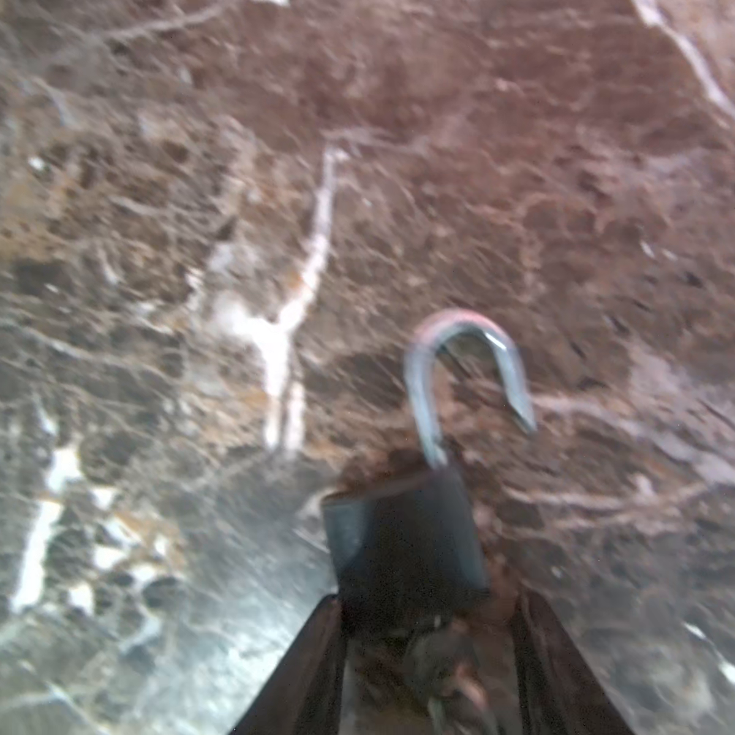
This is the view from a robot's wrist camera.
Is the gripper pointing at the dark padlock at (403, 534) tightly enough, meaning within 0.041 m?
Yes.
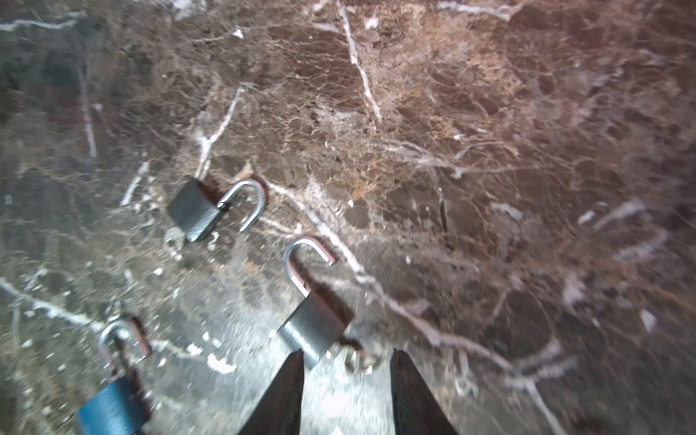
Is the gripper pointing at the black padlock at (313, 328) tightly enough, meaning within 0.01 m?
No.
